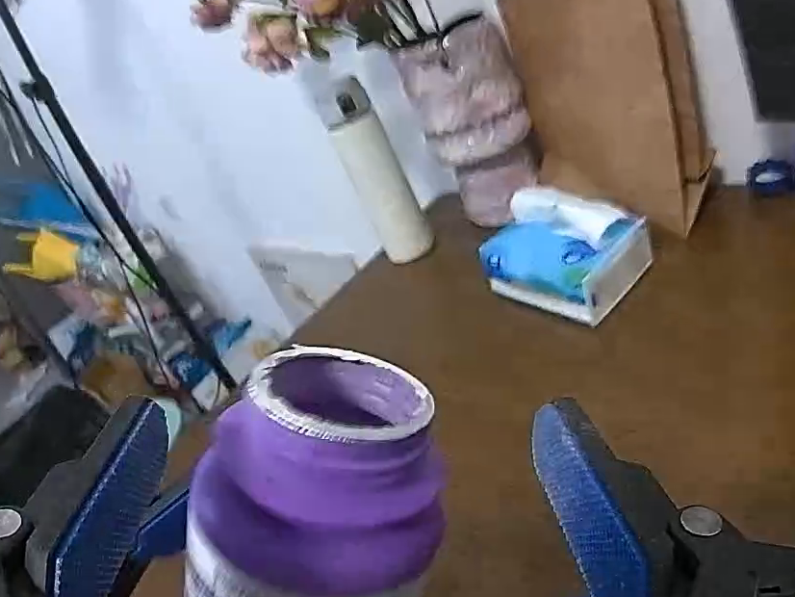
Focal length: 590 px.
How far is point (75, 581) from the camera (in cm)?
6.7
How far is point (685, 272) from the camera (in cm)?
47.0
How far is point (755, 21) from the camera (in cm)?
35.1
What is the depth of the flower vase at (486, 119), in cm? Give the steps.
True size ≈ 11.8 cm
Opposite edges: (429, 145), (524, 102)
Size in pixels = √((524 - 429)² + (145 - 102)²) = 104 px
Distance = focal length × true size / size in pixels = 590 × 11.8 / 104 = 66.9 cm
